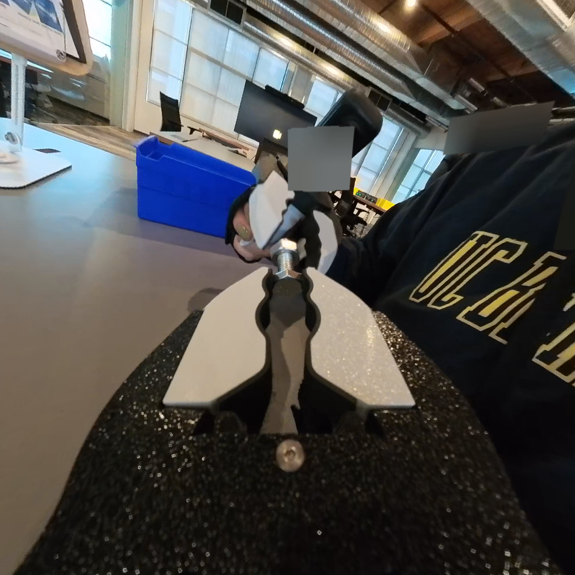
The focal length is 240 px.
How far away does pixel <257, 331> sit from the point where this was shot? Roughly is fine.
85 mm
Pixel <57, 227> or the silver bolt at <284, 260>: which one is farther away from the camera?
pixel <57, 227>
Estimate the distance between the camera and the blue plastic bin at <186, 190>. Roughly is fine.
368 mm
